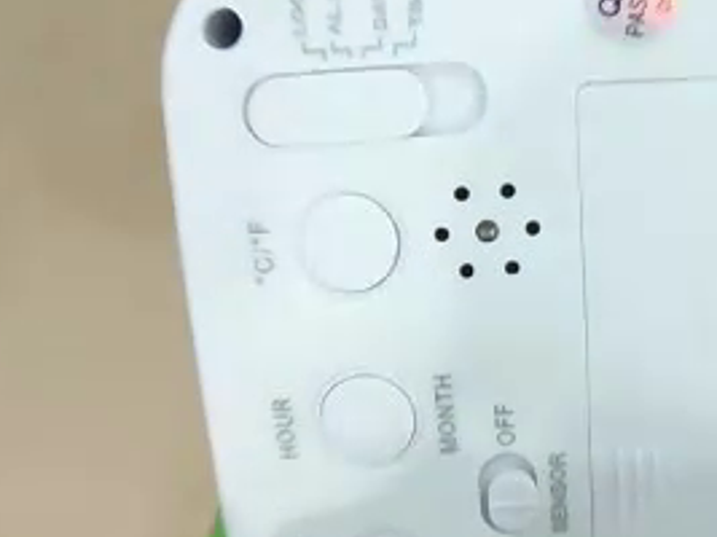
The camera sees the digital clock at (476, 371) at a depth of 4.1 inches.
As the crow flies, the digital clock at (476, 371) to the spot at (562, 119) is 1.1 inches.
From the lens, the spot at (439, 280) is about 4.0 inches away.
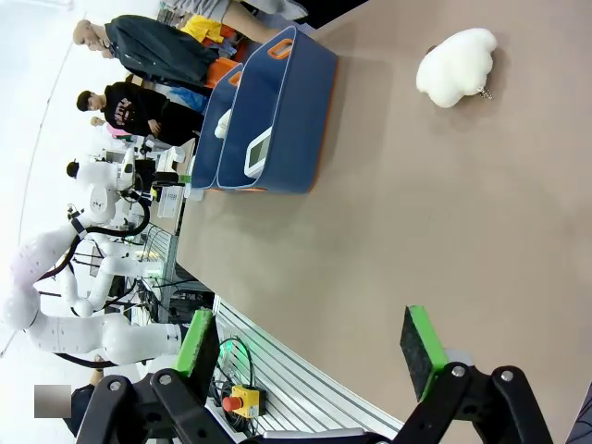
The camera sees the spot at (70, 111) at a depth of 159.5 inches.
As the crow flies, the baskets at (288, 121) to the spot at (472, 253) is 12.1 inches.
From the lens, the spot at (546, 157) is about 9.2 inches away.
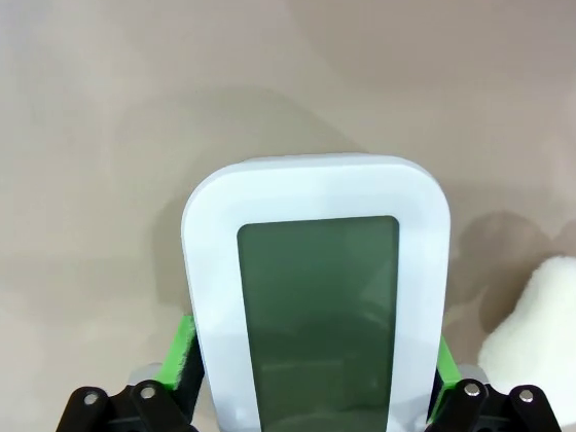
The camera sees the table at (88, 133) at a depth of 5.1 inches.
As the crow flies, the spot at (55, 297) to the plush toy at (555, 338) is 8.3 inches.
From the lens, the digital clock at (319, 319) is about 3.8 inches away.
